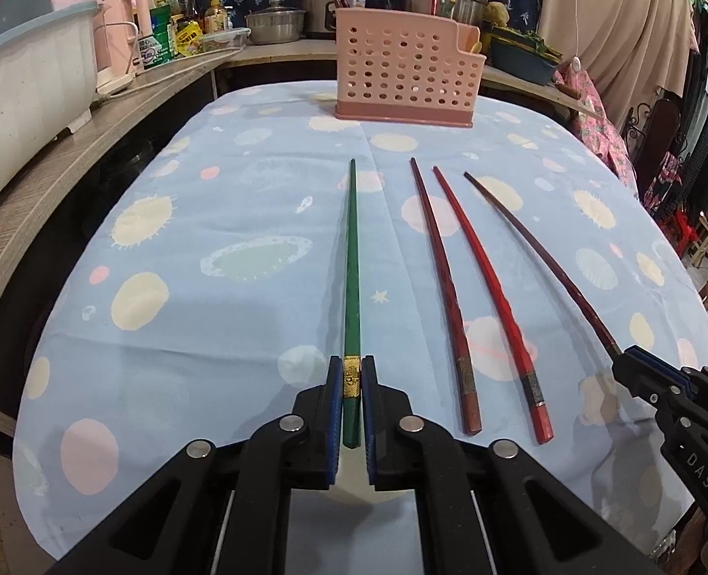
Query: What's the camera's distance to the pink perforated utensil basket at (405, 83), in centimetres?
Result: The pink perforated utensil basket at (405, 83) sits about 29.8 centimetres away.
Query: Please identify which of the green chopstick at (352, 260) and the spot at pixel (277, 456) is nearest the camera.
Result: Should be the spot at pixel (277, 456).
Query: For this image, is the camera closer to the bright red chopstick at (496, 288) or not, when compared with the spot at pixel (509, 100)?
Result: yes
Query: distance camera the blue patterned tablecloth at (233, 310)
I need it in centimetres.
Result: Roughly 16.3 centimetres.
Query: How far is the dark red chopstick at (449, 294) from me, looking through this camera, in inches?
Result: Roughly 6.8 inches from the viewpoint.
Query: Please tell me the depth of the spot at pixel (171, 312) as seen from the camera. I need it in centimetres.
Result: The depth is 16.0 centimetres.
